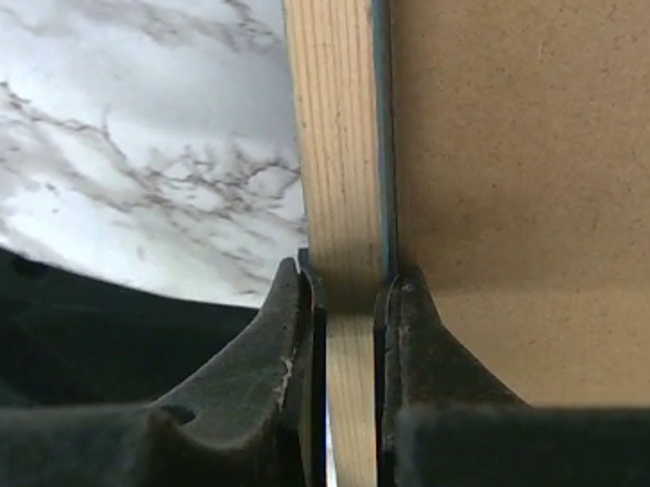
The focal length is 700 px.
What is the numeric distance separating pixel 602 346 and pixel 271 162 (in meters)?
0.160

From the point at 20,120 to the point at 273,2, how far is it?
0.156 metres

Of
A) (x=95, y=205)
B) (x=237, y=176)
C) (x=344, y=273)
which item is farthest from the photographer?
(x=95, y=205)

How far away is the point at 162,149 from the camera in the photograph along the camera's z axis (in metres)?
0.307

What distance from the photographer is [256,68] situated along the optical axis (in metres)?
0.261

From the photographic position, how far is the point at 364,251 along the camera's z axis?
0.134 metres

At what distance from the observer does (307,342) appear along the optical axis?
10.1cm

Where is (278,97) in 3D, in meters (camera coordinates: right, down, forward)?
(-0.017, -0.055, 0.265)

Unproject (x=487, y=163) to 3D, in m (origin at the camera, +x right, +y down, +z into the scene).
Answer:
(0.032, -0.015, 0.134)

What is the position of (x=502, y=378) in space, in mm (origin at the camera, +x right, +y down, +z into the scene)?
(45, 34, 176)

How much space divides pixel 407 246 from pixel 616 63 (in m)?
0.056

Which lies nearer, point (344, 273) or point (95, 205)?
point (344, 273)

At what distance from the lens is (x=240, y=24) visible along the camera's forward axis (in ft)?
0.827

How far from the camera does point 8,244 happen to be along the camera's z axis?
0.401 metres

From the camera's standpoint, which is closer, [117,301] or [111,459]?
[111,459]

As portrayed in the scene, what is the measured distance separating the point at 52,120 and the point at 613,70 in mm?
271

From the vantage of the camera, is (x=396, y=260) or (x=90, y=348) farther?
(x=90, y=348)

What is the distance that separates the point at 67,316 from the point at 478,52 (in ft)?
0.420

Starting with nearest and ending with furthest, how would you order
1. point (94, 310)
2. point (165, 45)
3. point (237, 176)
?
point (94, 310) < point (165, 45) < point (237, 176)

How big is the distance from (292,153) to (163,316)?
10.2 cm

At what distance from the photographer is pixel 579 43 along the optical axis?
11.6 centimetres

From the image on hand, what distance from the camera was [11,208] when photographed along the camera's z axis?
1.242ft

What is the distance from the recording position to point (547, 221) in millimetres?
141
